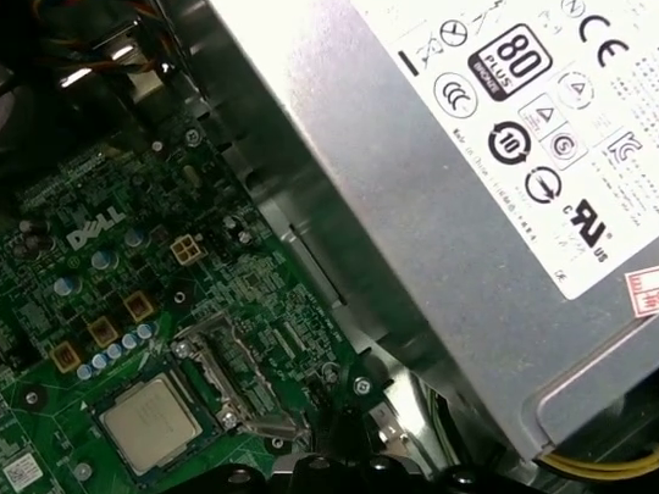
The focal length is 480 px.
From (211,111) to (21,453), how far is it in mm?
171

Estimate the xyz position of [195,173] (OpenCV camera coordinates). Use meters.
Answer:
(-0.059, -0.032, 0.211)

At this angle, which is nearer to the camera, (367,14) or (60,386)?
(367,14)

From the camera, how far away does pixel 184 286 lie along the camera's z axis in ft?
0.685

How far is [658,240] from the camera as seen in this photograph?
0.076 metres

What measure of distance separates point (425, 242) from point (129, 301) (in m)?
0.162

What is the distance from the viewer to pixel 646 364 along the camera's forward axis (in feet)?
0.245

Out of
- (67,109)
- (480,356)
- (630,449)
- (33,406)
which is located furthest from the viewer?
(630,449)

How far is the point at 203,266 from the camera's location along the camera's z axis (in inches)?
8.28

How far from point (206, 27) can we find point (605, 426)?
0.793ft

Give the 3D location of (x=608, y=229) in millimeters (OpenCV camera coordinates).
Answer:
(43, -3, 76)

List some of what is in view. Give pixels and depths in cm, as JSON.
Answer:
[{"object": "grey metal power supply box", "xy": [470, 160], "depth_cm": 7.5}]

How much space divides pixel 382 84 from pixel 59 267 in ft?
0.607

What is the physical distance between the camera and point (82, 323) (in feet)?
0.670

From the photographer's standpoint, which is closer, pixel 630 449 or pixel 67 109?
pixel 67 109

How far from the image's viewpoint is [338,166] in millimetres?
74

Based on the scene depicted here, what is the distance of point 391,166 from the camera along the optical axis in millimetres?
74

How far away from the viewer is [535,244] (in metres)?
0.075
